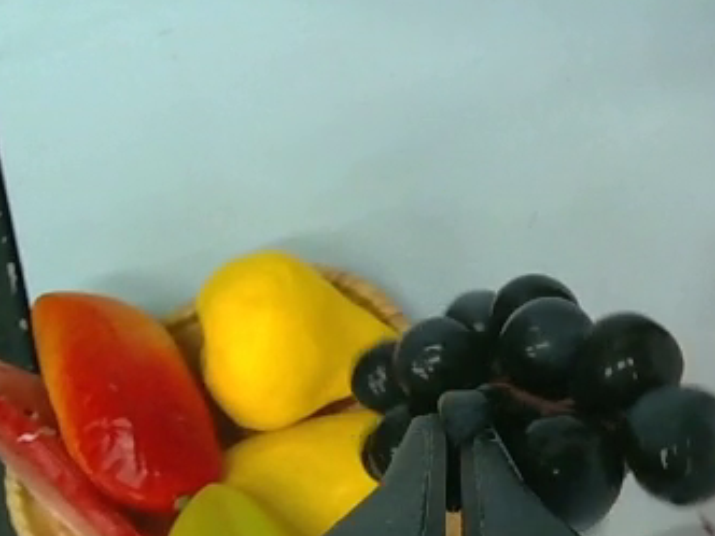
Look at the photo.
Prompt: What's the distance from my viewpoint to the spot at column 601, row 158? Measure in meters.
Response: 0.437 m from the camera.

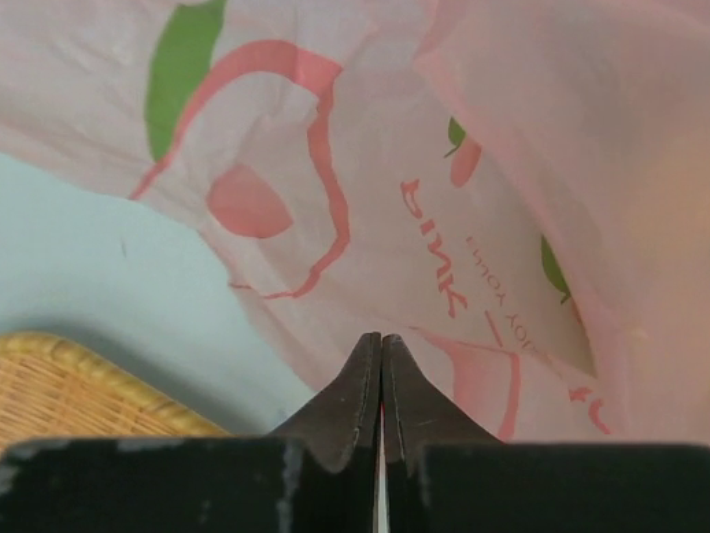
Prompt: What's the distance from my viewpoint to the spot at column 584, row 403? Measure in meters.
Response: 0.247 m from the camera.

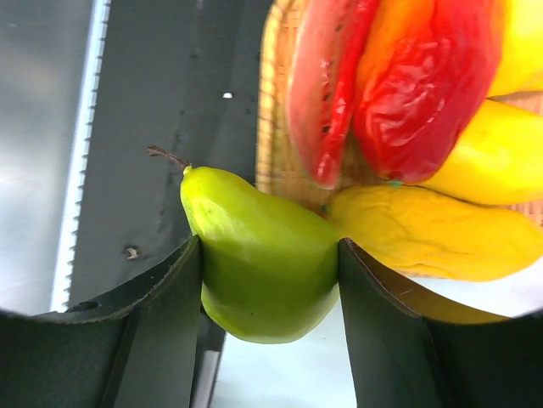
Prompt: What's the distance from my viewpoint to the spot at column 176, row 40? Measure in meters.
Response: 0.214 m from the camera.

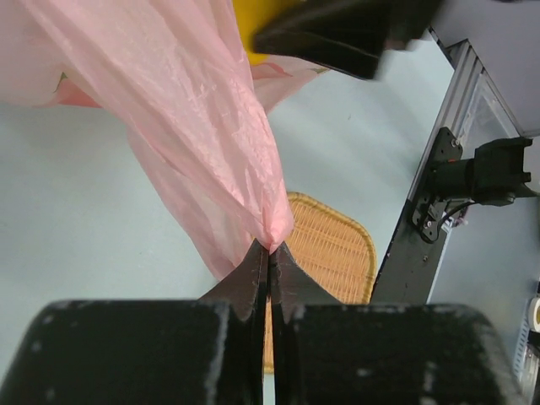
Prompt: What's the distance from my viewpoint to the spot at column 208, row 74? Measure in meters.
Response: 0.135 m from the camera.

